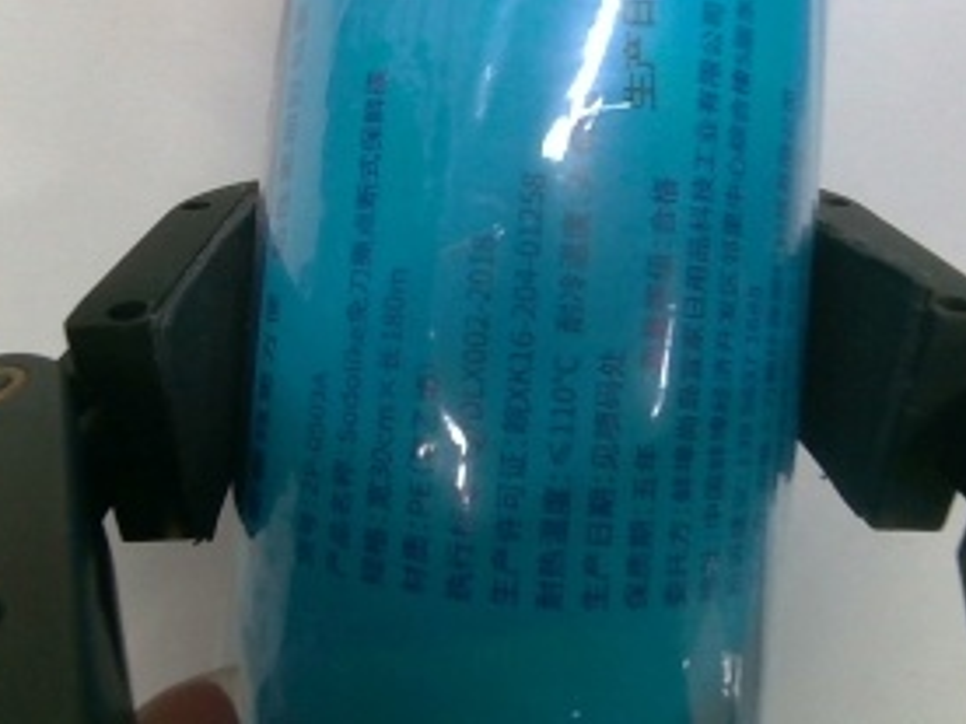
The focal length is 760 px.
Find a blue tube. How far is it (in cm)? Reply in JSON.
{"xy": [540, 187], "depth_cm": 7.0}
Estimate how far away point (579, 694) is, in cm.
7.0
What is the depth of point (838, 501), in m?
0.12
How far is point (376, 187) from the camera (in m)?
0.07
